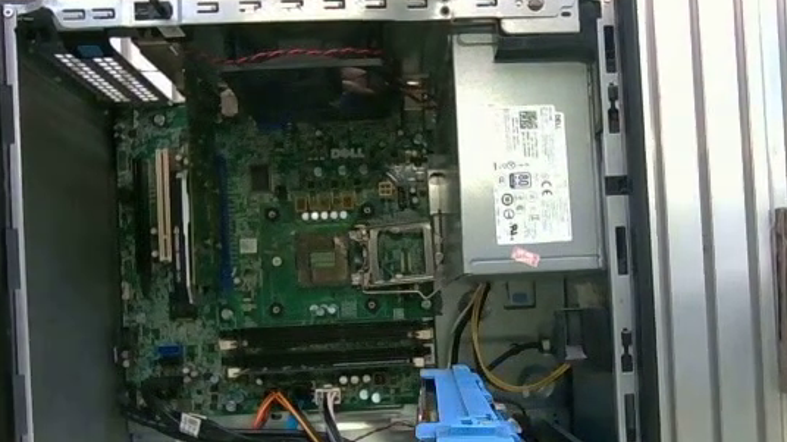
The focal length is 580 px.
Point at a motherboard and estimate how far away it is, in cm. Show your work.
Pixel: (278, 244)
Endpoints: (121, 260), (436, 256)
Size in the image = √((436 − 121)² + (260 − 256)²) = 315 px
Real size ≈ 24.6 cm
Depth = focal length × real size / size in the image = 580 × 24.6 / 315 = 45.3 cm
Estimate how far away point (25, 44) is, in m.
0.32
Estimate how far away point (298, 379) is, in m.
0.45
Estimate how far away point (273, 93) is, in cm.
35.5
